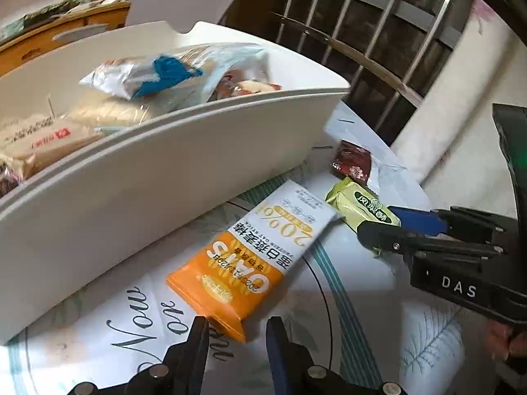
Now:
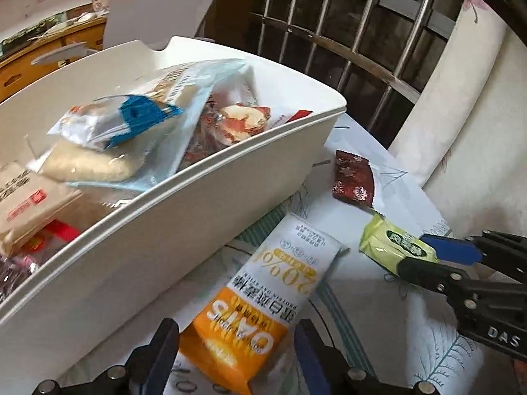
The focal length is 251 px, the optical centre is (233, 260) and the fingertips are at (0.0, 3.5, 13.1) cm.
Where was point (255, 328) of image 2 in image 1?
[252, 270]
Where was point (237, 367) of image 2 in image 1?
[231, 304]
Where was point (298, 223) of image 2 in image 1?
[298, 188]
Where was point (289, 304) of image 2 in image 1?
[285, 253]
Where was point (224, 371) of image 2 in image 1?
[218, 308]
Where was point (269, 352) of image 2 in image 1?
[265, 293]
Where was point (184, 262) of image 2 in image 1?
[190, 205]
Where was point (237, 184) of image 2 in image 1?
[243, 138]
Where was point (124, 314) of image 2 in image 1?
[126, 248]
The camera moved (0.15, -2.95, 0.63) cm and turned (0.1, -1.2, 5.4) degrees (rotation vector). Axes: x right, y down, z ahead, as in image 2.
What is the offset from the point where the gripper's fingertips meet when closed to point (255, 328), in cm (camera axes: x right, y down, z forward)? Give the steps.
Same point in image 1: (252, 270)
Lens distortion: small
Corrected for the turn = (252, 270) rotated by (-0.1, 1.2, -5.4) degrees = (258, 268)
Shift in y = 268 - 328 = -60 px
Pixels from centre = 268 - 260 = 8 px
Depth = (focal length * move down - pixels from centre * move ahead) / shift = (251 * (-2.95) - 8 * 0.63) / (-60) = (-740.45 - 5.04) / (-60) = -745.49 / (-60) = 12.4 cm
Right of the camera = (x - centre x) * depth / focal length = (255 - 233) * 12.4 / 251 = 1.1 cm
Down from the camera = (y - centre y) * depth / focal length = (328 - 260) * 12.4 / 251 = 3.4 cm
From the fingertips = (right, down, depth) - fingertips = (1.1, 3.4, 12.4) - (0.0, 3.5, 13.1) = (1.1, -0.1, -0.7) cm
Between the fingers? yes
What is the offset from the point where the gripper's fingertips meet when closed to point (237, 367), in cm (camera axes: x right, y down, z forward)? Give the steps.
Same point in image 1: (231, 304)
Lens distortion: too large to triangulate
Estimated depth: about 11.4 cm
Right of the camera: about 0.2 cm
Down from the camera: about 5.2 cm
From the fingertips = (right, down, depth) - fingertips = (0.2, 5.2, 11.4) - (0.0, 3.5, 13.1) = (0.2, 1.7, -1.7) cm
Between the fingers? maybe
